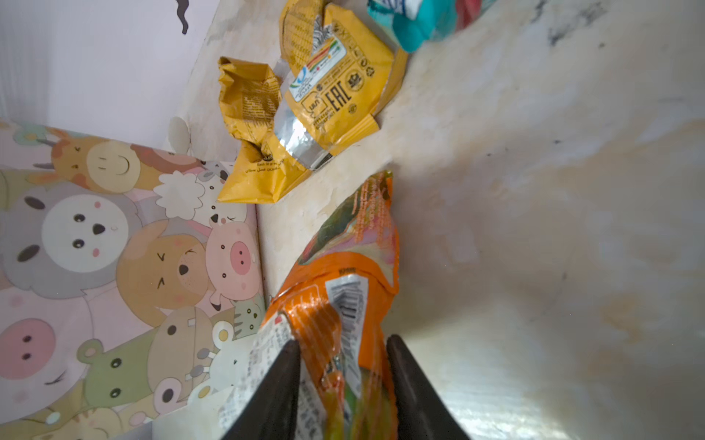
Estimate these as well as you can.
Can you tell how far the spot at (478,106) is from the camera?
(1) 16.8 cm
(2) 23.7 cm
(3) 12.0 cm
3

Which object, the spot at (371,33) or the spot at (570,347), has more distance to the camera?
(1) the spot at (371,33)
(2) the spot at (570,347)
1

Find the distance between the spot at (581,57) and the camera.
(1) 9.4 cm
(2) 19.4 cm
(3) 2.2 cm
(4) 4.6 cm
1

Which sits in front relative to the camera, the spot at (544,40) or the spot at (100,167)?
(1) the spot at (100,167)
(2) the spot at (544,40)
2

